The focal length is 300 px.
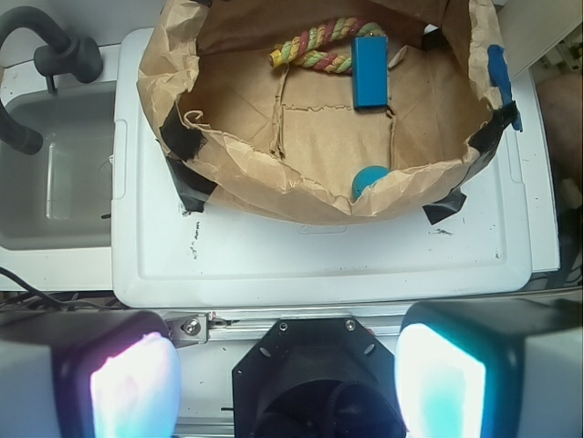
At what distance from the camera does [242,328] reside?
11.00 inches

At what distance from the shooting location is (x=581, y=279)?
27.8 centimetres

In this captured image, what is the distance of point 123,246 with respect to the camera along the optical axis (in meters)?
0.289

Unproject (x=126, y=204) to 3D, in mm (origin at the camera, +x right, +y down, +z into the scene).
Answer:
(-149, -18, 293)

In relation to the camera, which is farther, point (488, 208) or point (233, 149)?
point (488, 208)

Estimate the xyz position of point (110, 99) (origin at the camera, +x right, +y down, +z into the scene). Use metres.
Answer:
(-0.188, -0.140, 0.327)

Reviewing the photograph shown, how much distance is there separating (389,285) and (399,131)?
0.146 m

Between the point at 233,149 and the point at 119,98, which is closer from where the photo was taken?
the point at 233,149

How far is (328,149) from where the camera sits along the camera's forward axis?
287mm

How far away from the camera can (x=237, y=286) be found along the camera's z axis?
28.3 centimetres

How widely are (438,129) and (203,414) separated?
0.354 meters

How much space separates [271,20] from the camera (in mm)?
286

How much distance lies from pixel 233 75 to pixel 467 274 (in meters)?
0.299

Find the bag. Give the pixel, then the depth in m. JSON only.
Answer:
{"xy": [274, 196], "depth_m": 0.171}

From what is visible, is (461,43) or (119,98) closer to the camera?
(461,43)

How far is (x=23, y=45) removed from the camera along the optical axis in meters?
0.313

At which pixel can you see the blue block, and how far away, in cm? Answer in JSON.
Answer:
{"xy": [370, 72], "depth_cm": 26.9}

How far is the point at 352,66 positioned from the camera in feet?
0.908

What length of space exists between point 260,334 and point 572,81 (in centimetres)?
43.9
